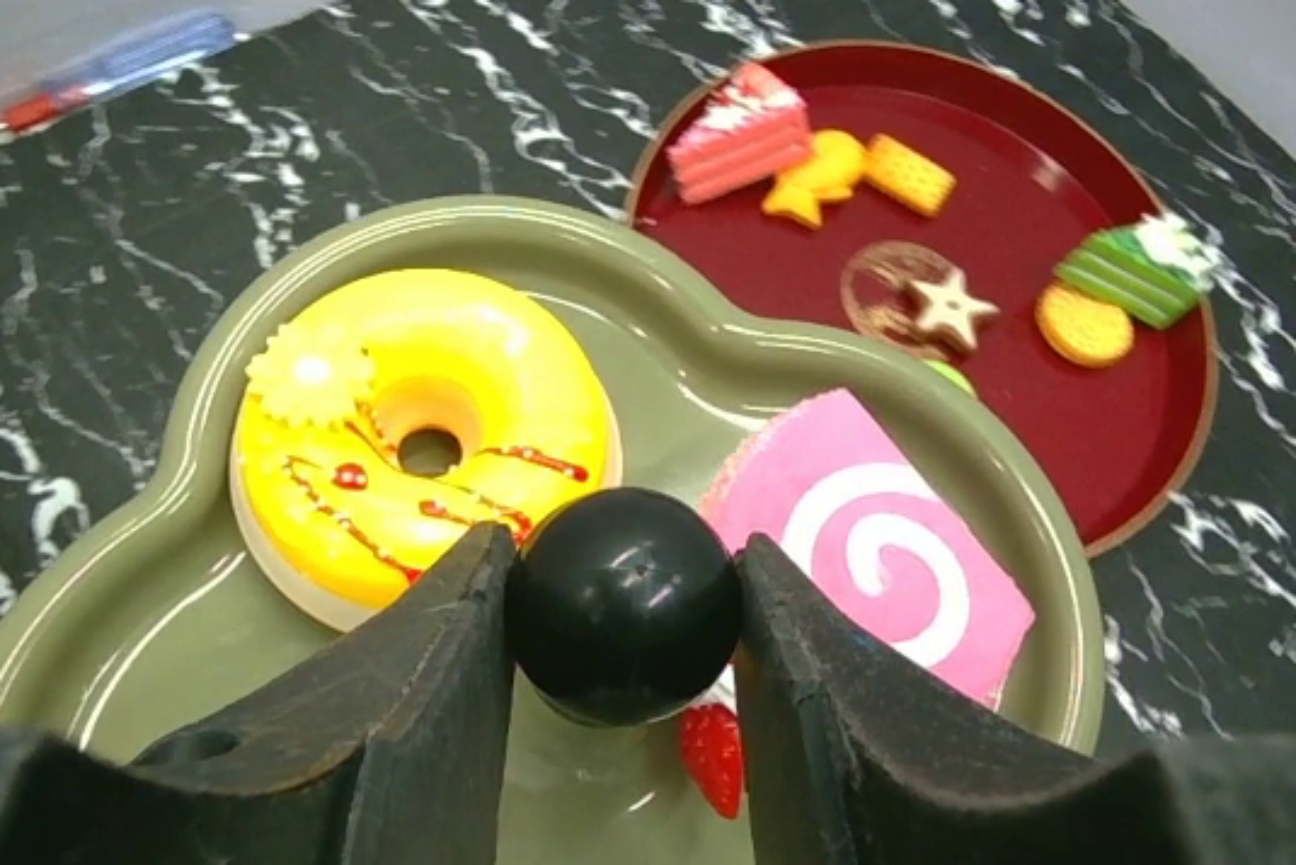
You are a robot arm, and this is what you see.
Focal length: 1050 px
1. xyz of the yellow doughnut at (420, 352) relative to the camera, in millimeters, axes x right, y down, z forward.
[-37, -12, 175]
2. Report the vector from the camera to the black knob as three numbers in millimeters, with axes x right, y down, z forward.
[-2, 19, 118]
